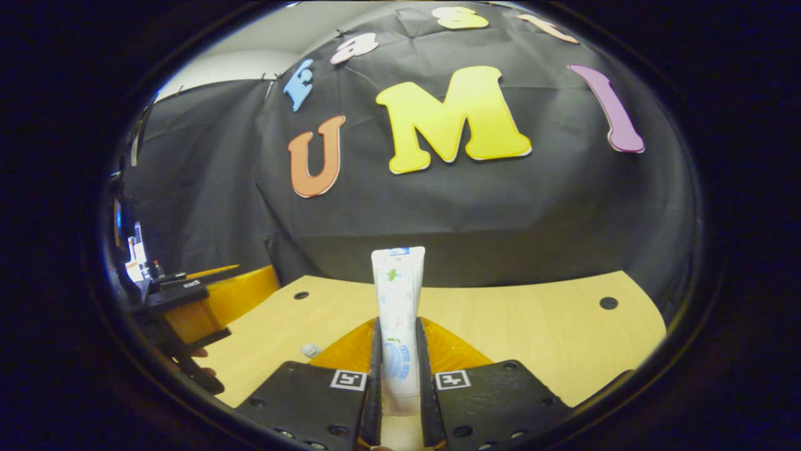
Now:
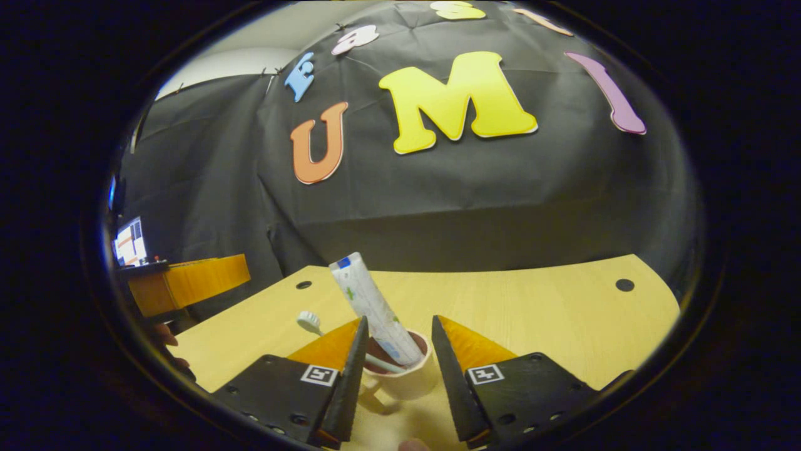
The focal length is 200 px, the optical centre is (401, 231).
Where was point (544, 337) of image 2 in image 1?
[523, 353]
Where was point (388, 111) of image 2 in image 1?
[385, 128]
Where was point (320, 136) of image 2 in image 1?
[317, 150]
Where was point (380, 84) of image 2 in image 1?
[377, 99]
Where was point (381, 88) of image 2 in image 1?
[378, 103]
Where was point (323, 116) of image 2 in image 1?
[320, 129]
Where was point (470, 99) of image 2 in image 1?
[466, 119]
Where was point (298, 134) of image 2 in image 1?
[296, 146]
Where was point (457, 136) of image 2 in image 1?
[451, 158]
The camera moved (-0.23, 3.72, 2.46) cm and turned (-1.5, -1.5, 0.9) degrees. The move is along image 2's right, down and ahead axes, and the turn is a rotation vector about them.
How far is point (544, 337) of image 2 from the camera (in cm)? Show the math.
In image 1: (523, 353)
Lens distortion: too large to triangulate
Depth ~ 18.2 cm
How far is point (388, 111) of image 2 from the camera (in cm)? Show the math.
In image 1: (385, 128)
Lens distortion: too large to triangulate
Depth ~ 45.0 cm
